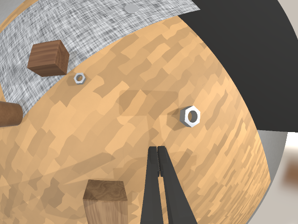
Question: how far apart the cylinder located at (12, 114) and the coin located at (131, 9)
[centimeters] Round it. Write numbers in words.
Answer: Twenty-two centimetres.

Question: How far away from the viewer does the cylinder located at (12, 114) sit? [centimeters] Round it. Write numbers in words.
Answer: Eight centimetres.

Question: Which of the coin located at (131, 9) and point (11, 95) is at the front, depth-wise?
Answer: Point (11, 95).

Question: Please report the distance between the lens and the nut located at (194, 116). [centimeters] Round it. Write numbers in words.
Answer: Seventeen centimetres.

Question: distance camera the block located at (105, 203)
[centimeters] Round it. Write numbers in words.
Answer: Nine centimetres.

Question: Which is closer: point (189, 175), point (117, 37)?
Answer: Point (117, 37).

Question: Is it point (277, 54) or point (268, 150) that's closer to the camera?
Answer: Point (277, 54).

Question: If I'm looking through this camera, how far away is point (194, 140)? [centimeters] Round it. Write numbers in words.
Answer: Eighteen centimetres.

